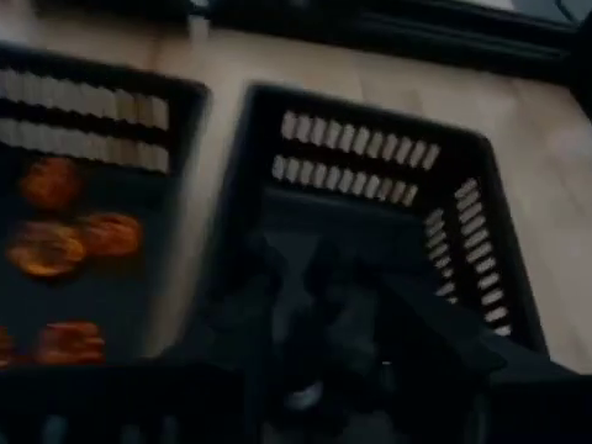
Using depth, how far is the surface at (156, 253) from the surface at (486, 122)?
Close to 24 centimeters.

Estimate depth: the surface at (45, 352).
Roughly 14 centimeters.

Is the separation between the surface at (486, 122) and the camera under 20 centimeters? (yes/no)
no

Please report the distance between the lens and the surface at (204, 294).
About 12 centimeters from the camera.

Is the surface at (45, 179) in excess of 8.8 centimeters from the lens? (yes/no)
yes

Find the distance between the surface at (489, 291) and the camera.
Somewhere near 15 centimeters.

